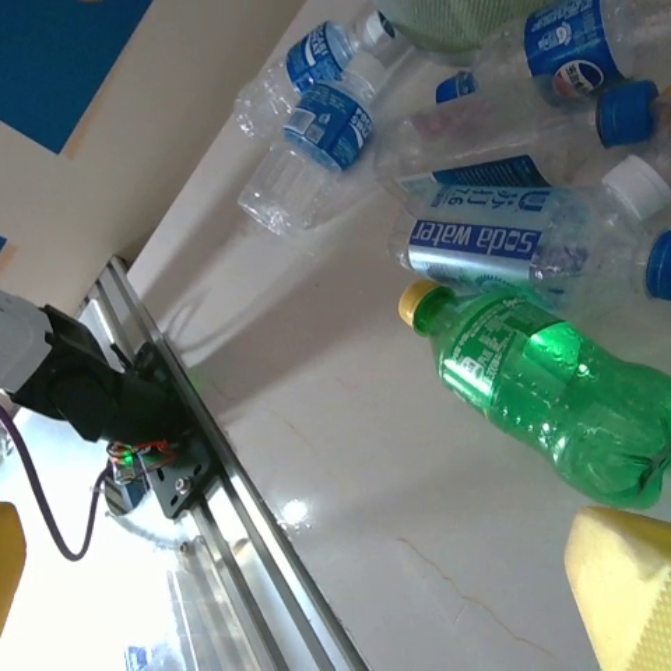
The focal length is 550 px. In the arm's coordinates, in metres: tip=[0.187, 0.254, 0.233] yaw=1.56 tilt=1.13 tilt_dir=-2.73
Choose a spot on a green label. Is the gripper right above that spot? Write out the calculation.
Green label: at (478, 350)
Where the gripper would land: (622, 597)
Offset right in the picture ≈ -0.023 m
Offset up in the picture ≈ 0.107 m
Picture right, in the arm's axes = (cos(yaw), sin(yaw)) = (cos(1.56), sin(1.56)) = (0.011, 1.000)
Picture up, in the arm's axes = (-sin(yaw), cos(yaw)) = (-1.000, 0.011)
Move = offset right · picture right + offset up · picture up = -0.023 · (0.011, 1.000) + 0.107 · (-1.000, 0.011) = (-0.107, -0.022) m
Goal = tip + move = (0.187, 0.254) + (-0.107, -0.022) = (0.080, 0.232) m
Length of the move = √((-0.107)² + (-0.022)²) = 0.109 m
Lined up (within 0.02 m)? 0.109 ≥ 0.02, so no
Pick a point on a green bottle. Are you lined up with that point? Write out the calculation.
Green bottle: at (612, 420)
Where the gripper would land: (622, 597)
Offset right in the picture ≈ 0.023 m
Offset up in the picture ≈ 0.063 m
Picture right, in the arm's axes = (cos(yaw), sin(yaw)) = (cos(1.56), sin(1.56)) = (0.011, 1.000)
Picture up, in the arm's axes = (-sin(yaw), cos(yaw)) = (-1.000, 0.011)
Move = offset right · picture right + offset up · picture up = 0.023 · (0.011, 1.000) + 0.063 · (-1.000, 0.011) = (-0.063, 0.024) m
Goal = tip + move = (0.187, 0.254) + (-0.063, 0.024) = (0.124, 0.278) m
Length of the move = √((-0.063)² + 0.024²) = 0.067 m
Lined up (within 0.02 m)? 0.067 ≥ 0.02, so no
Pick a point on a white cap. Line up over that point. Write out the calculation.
White cap: at (633, 181)
Where the gripper would land: (622, 597)
Offset right in the picture ≈ 0.060 m
Offset up in the picture ≈ 0.178 m
Picture right, in the arm's axes = (cos(yaw), sin(yaw)) = (cos(1.56), sin(1.56)) = (0.011, 1.000)
Picture up, in the arm's axes = (-sin(yaw), cos(yaw)) = (-1.000, 0.011)
Move = offset right · picture right + offset up · picture up = 0.060 · (0.011, 1.000) + 0.178 · (-1.000, 0.011) = (-0.177, 0.062) m
Goal = tip + move = (0.187, 0.254) + (-0.177, 0.062) = (0.010, 0.316) m
Length of the move = √((-0.177)² + 0.062²) = 0.188 m
Lined up before the move (within 0.02 m)? 0.188 ≥ 0.02, so no
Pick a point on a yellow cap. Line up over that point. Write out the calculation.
Yellow cap: at (422, 287)
Where the gripper would land: (622, 597)
Offset right in the picture ≈ -0.056 m
Offset up in the picture ≈ 0.165 m
Picture right, in the arm's axes = (cos(yaw), sin(yaw)) = (cos(1.56), sin(1.56)) = (0.011, 1.000)
Picture up, in the arm's axes = (-sin(yaw), cos(yaw)) = (-1.000, 0.011)
Move = offset right · picture right + offset up · picture up = -0.056 · (0.011, 1.000) + 0.165 · (-1.000, 0.011) = (-0.166, -0.054) m
Goal = tip + move = (0.187, 0.254) + (-0.166, -0.054) = (0.021, 0.200) m
Length of the move = √((-0.166)² + (-0.054)²) = 0.175 m
Lined up before the move (within 0.02 m)? 0.175 ≥ 0.02, so no
